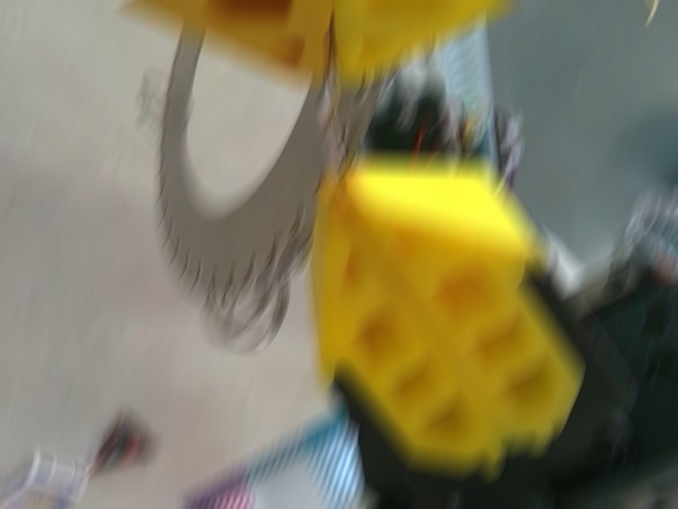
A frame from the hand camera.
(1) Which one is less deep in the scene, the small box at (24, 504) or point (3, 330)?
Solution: Point (3, 330).
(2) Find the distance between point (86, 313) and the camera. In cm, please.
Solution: 43.9 cm.
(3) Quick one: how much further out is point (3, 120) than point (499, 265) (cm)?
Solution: 23.5 cm.
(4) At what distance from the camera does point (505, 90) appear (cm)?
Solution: 48.5 cm.
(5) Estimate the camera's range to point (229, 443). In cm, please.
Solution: 61.4 cm.
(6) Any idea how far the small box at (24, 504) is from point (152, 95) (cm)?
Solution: 40.1 cm.
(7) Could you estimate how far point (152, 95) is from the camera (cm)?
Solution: 36.2 cm.
